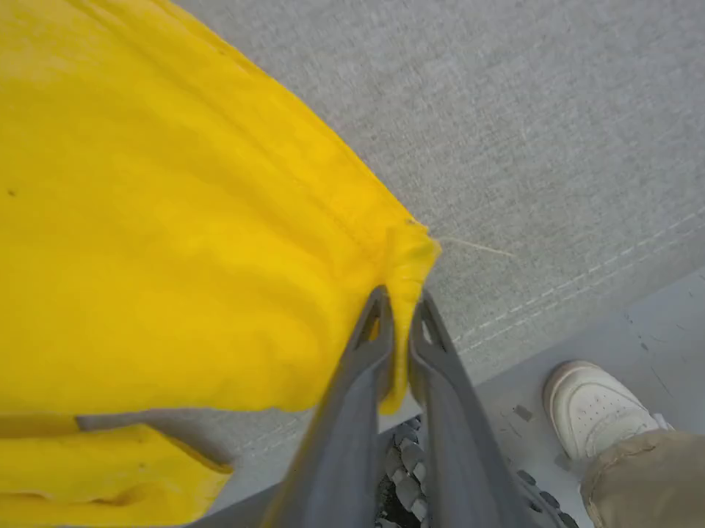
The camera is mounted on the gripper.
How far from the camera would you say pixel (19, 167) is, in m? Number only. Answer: 0.119
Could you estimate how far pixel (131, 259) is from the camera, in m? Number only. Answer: 0.127
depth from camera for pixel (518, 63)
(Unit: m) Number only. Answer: 0.112
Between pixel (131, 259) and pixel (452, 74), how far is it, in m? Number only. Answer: 0.123
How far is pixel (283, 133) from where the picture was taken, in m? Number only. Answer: 0.120
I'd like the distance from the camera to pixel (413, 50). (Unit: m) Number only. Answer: 0.114
